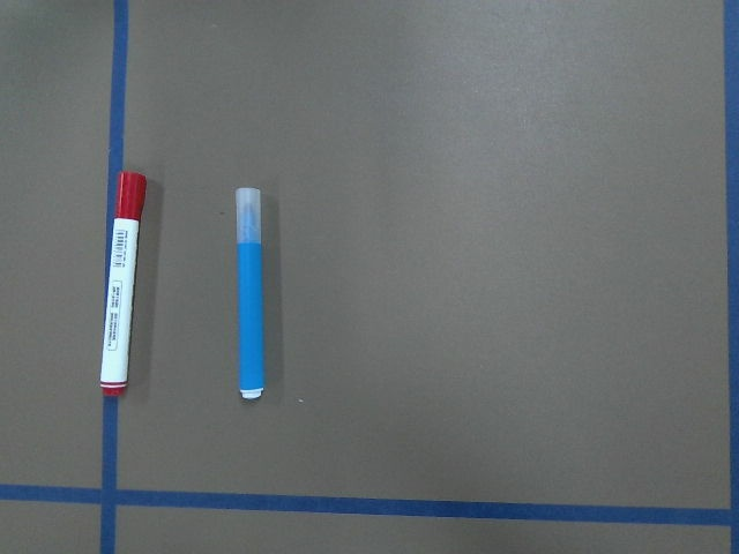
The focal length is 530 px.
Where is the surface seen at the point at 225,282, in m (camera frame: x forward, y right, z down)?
(0.351, -0.095, 0.005)

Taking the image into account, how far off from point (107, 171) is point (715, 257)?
39.7 cm

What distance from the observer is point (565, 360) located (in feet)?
1.09

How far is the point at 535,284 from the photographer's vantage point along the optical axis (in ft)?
1.10

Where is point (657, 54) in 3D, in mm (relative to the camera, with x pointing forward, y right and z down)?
(338, 183, -140)

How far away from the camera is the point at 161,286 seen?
1.162ft

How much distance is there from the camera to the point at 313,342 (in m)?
0.34

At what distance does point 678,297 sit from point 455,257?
0.456 feet

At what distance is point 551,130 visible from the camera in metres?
0.34

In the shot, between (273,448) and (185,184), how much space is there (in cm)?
18.4

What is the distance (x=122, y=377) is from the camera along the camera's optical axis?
343mm

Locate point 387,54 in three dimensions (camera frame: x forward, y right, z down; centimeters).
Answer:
(35.1, 1.2, -14.5)

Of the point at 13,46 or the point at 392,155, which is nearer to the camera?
the point at 392,155

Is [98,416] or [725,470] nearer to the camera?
[725,470]

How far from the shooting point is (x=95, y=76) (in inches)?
14.37

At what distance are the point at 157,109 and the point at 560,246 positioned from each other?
0.924 ft

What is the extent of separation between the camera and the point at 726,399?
1.063 feet

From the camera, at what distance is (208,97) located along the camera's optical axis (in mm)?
358

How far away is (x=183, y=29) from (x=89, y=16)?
6.8 cm

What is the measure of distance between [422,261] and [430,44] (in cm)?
14.3

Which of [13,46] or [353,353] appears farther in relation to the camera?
[13,46]
